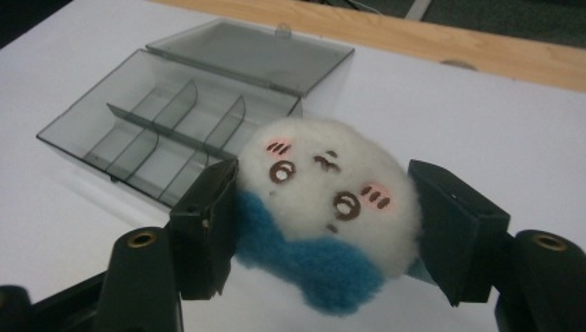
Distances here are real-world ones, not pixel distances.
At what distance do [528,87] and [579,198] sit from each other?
117 millimetres

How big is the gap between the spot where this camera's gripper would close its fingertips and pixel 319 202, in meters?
0.04

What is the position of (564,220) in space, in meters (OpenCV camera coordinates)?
(0.192, 0.039, 0.211)

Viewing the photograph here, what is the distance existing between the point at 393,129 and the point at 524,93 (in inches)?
5.22

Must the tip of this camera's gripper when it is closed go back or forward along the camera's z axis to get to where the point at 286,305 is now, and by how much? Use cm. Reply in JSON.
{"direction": "forward", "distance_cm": 8.4}

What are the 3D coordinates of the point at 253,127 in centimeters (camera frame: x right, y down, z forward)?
(-3.6, -3.5, 27.6)

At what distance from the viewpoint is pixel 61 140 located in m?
0.26

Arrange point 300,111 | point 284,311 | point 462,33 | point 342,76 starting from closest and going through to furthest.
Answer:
point 284,311 < point 300,111 < point 342,76 < point 462,33

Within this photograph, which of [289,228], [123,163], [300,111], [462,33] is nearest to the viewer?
[289,228]

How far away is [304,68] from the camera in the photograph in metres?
0.32

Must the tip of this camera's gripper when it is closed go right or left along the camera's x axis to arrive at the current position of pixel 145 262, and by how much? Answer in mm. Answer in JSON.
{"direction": "left", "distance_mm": 37}

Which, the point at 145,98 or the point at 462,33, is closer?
the point at 145,98

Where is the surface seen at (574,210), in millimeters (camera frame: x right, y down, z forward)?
(202, 32, 214)

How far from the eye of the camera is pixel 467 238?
67 mm

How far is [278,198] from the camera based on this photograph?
74mm

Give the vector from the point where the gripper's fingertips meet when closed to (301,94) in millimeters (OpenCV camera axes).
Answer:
(-1, -64, 129)

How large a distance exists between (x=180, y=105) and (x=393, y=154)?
0.663ft

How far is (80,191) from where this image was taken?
10.33 inches

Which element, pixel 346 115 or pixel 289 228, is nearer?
pixel 289 228

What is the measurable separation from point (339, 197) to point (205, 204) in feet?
0.10

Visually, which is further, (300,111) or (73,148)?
(73,148)

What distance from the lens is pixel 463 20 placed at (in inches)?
55.13

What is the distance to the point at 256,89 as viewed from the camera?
0.26 meters

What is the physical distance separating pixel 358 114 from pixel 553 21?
163.9cm

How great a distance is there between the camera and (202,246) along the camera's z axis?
0.218 ft

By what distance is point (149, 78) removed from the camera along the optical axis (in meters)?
0.32

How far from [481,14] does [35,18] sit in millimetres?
1676
